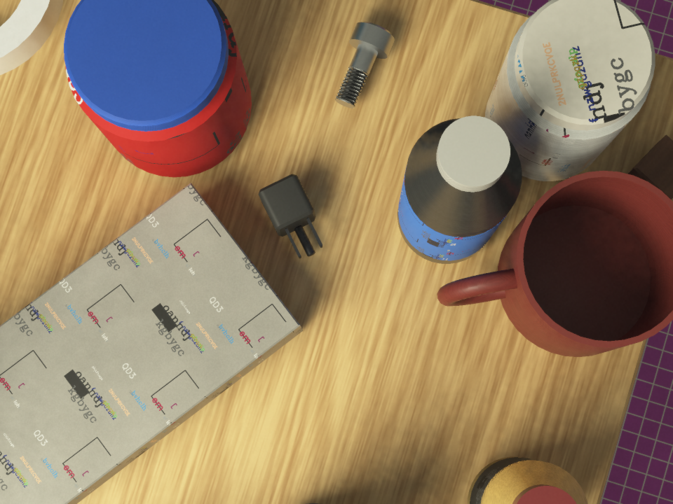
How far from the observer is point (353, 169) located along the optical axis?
0.709m

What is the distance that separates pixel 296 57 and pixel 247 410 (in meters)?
0.196

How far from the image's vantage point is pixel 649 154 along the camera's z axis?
68.2 cm

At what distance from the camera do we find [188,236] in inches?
26.23

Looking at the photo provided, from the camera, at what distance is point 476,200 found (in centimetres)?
56.2

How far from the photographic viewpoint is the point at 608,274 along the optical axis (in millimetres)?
695

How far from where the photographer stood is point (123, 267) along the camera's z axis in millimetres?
664

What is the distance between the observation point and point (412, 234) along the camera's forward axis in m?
0.657

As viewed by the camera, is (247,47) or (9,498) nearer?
(9,498)

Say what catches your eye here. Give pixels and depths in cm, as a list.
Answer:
- bottle (458, 188): 54.8 cm

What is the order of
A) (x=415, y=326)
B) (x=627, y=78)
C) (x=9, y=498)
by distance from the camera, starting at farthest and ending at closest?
1. (x=415, y=326)
2. (x=9, y=498)
3. (x=627, y=78)

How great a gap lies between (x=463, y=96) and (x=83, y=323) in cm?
23.9

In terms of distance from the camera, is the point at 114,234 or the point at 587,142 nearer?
the point at 587,142

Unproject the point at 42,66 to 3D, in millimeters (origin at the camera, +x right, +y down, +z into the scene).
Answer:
(-163, -103, 719)

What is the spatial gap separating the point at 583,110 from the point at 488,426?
0.194 m

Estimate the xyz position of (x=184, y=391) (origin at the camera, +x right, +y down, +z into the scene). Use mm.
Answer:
(-77, 71, 656)

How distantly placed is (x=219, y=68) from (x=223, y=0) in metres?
0.135

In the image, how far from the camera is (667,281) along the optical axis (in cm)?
65.6
